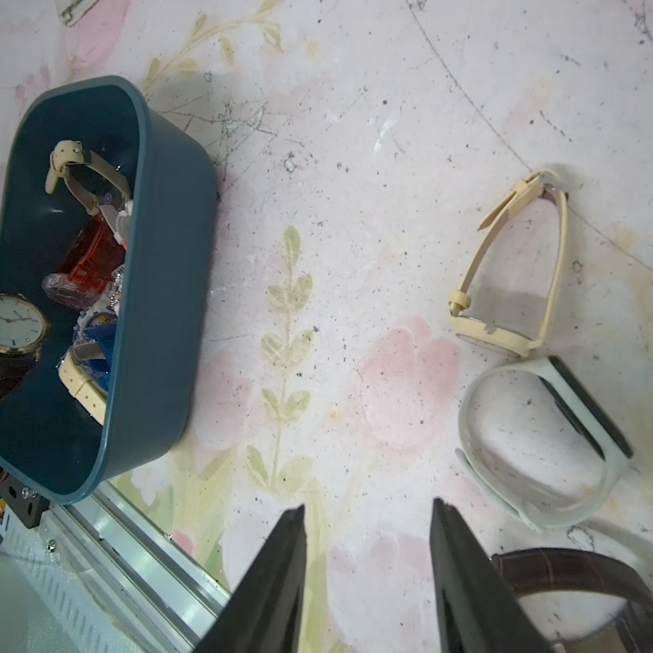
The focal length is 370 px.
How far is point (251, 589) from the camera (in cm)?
6.7
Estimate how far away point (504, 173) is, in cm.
18.3
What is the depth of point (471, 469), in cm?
16.8
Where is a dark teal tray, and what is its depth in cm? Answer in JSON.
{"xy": [48, 443], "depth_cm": 25.8}
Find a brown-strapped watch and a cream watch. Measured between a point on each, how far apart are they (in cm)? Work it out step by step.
Brown-strapped watch: at (5, 322), depth: about 22.9 cm
Cream watch: at (541, 184), depth: about 16.4 cm
Offset in the image plane: about 31.1 cm
Depth offset = 22.9 - 16.4 = 6.5 cm
Straight-line distance = sqrt(offset in the image plane^2 + depth offset^2) = sqrt(31.1^2 + 6.5^2) = 31.8 cm
